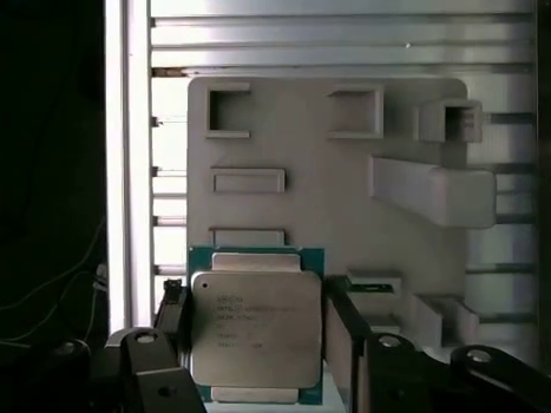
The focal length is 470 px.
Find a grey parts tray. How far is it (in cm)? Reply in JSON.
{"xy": [349, 165], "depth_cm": 36.3}
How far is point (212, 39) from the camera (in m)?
0.375
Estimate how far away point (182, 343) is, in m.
0.131
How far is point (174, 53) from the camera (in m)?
0.376
